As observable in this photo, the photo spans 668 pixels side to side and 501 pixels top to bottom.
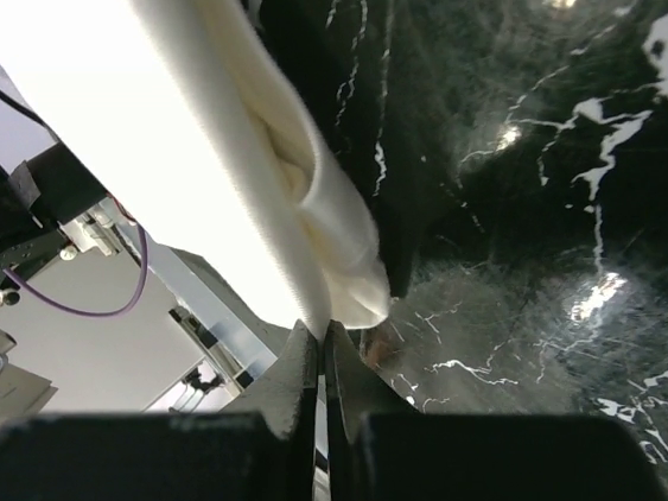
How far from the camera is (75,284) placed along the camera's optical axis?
82.71 inches

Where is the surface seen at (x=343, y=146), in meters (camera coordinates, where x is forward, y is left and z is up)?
(0.122, -0.002, 0.027)

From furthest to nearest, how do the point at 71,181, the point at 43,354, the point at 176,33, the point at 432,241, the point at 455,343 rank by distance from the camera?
the point at 43,354 > the point at 71,181 > the point at 455,343 > the point at 432,241 > the point at 176,33

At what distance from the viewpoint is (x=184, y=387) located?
2.36 m

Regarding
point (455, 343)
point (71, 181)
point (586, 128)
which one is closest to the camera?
point (586, 128)

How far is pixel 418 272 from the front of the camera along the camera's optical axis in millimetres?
135

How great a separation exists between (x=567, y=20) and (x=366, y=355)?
0.605 ft

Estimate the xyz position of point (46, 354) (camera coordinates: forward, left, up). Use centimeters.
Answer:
(201.9, 128.0, -46.3)

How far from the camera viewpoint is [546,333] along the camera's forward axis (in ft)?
0.35

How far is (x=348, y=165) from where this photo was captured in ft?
0.41

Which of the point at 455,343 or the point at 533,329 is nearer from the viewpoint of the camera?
the point at 533,329

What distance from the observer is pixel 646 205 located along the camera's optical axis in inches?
2.77

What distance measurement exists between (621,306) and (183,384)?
2.48m

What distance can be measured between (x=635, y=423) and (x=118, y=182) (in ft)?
0.79

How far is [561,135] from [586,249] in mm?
23

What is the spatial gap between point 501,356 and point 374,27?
92 millimetres

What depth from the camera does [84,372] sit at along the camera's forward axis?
205.2cm

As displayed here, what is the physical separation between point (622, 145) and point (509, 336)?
0.216 feet

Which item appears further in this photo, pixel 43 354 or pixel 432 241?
pixel 43 354

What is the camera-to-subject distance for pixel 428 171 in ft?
0.34

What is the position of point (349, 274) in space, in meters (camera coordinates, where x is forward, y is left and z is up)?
(0.137, -0.005, -0.007)

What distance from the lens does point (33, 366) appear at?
1981 millimetres

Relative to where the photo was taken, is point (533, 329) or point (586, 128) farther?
point (533, 329)
